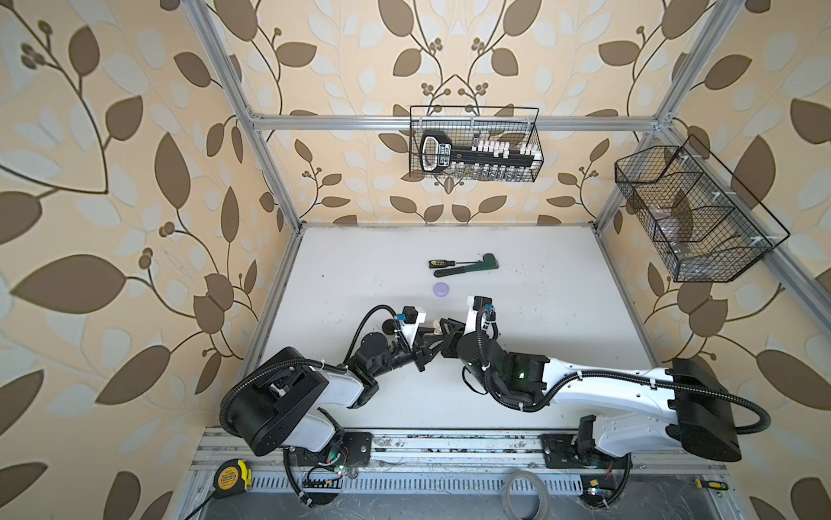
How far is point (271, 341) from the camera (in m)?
0.946
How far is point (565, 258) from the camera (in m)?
1.123
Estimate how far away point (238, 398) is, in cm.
43.6
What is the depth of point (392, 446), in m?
0.762
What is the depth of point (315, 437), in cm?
60.1
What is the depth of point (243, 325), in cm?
89.0
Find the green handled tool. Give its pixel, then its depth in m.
(446, 268), 1.091 m
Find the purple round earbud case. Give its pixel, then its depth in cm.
(441, 289), 104.0 cm
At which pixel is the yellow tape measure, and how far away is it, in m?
(232, 477), 0.694 m
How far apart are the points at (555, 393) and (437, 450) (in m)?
0.396
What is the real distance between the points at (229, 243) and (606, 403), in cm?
94.3
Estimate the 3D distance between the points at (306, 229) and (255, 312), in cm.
37.1
